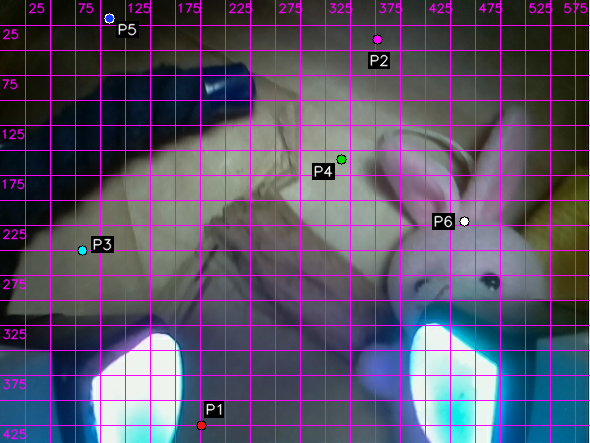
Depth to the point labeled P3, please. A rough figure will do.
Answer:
4 inches, roughly.
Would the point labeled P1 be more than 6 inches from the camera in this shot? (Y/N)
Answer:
N.
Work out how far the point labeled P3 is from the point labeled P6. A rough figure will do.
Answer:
Just about 4 inches.
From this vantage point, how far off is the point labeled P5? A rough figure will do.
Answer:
4 inches, roughly.
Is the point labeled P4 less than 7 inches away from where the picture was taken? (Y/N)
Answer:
Y.
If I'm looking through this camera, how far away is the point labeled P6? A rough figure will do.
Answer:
Roughly 3 inches.
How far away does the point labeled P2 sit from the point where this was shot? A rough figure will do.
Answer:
The depth is 3 inches.
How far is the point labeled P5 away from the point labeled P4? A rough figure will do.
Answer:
Just about 4 inches.
